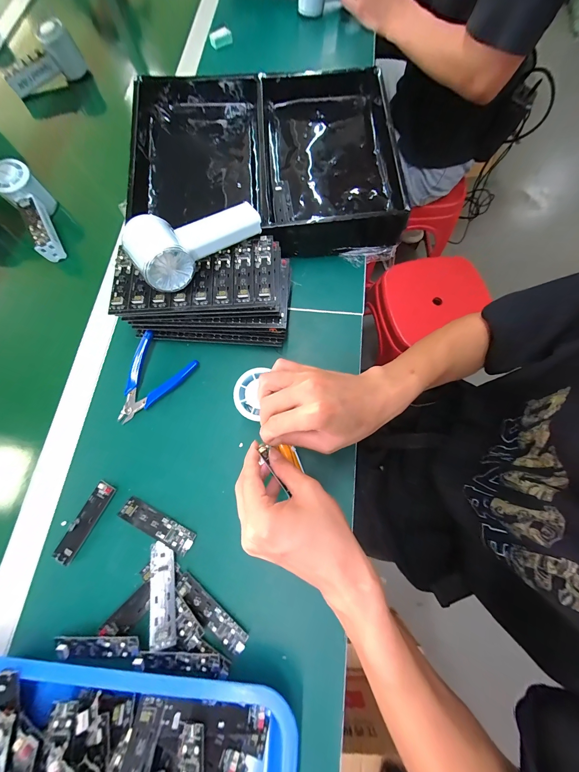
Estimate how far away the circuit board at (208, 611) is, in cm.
27.8
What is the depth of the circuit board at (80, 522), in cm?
30.9
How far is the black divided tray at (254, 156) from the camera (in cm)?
40.6
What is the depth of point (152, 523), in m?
0.30
